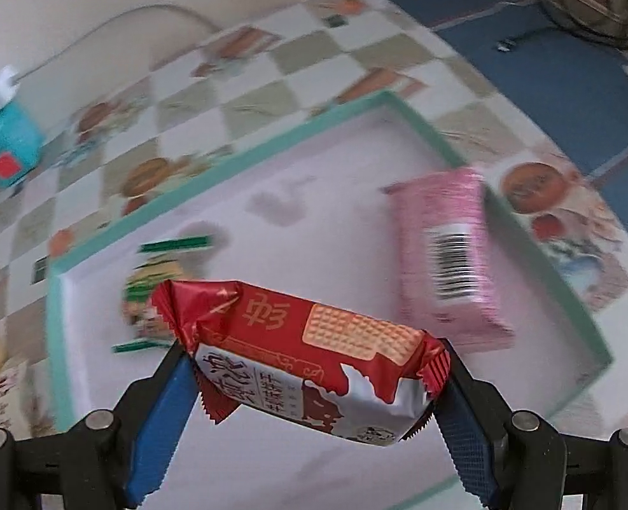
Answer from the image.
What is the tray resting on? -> The tray is resting on a patterned tablecloth with a checked design.
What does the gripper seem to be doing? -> It seems to be picking up or placing a red and white snack packet at the tray.
How long would a straight line from the pink packet at (448, 253) to the tray at (238, 161) be? -> Around 158 mm.
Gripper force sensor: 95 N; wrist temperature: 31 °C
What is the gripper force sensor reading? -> 95 N
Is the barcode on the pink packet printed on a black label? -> No, the barcode on the pink packet is on a white label.
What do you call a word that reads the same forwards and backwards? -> A word that reads the same in both directions is called a palindrome.
